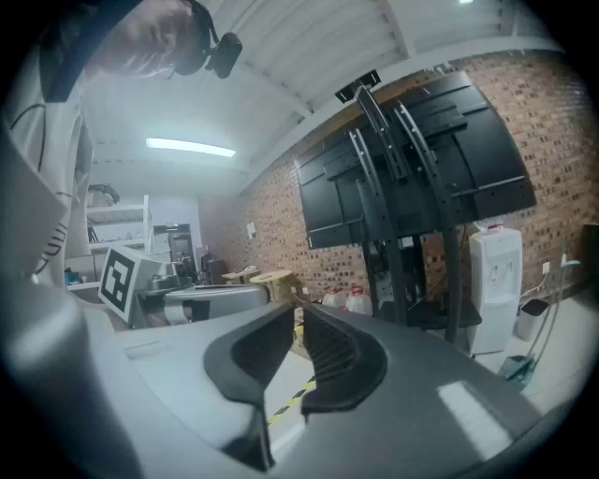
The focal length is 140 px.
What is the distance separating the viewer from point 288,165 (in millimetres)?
1849

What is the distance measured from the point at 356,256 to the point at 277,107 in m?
2.047

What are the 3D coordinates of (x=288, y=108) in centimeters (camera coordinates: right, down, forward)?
(-14.8, -164.8, 147.4)

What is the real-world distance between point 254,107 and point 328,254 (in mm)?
2037

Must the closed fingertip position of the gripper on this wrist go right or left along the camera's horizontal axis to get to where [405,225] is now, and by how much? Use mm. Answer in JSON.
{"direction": "right", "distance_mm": 429}

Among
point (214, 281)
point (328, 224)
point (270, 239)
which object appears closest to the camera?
point (328, 224)

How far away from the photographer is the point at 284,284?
2.072 m

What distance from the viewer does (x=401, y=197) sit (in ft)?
1.603

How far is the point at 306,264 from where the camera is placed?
1864 millimetres

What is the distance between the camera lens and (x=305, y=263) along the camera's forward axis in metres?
1.870

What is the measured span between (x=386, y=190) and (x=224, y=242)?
4.236m

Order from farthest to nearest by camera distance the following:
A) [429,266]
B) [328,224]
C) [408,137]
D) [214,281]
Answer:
[214,281]
[429,266]
[328,224]
[408,137]

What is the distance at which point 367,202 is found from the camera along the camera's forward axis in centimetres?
60.8

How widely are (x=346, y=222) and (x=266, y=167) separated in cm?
196.9

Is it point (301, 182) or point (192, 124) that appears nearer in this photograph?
point (301, 182)

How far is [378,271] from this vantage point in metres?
0.896

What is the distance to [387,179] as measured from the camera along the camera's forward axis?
1.676 ft

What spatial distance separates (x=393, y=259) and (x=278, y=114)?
6.958ft

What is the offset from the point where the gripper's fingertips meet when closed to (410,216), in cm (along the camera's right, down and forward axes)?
(44.2, -12.3, 36.6)

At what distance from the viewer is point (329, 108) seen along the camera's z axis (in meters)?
1.318

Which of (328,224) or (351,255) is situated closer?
(328,224)

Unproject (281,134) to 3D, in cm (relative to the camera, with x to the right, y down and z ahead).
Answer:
(-29.6, -157.5, 193.9)

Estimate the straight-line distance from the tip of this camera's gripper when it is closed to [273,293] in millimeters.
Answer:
2113

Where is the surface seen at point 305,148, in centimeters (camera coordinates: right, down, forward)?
(6.9, -108.8, 162.1)

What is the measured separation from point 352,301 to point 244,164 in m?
2.773

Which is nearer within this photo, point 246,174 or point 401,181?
point 401,181

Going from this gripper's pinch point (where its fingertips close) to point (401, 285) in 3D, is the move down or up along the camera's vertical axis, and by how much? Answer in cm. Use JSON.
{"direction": "down", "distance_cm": 14.2}
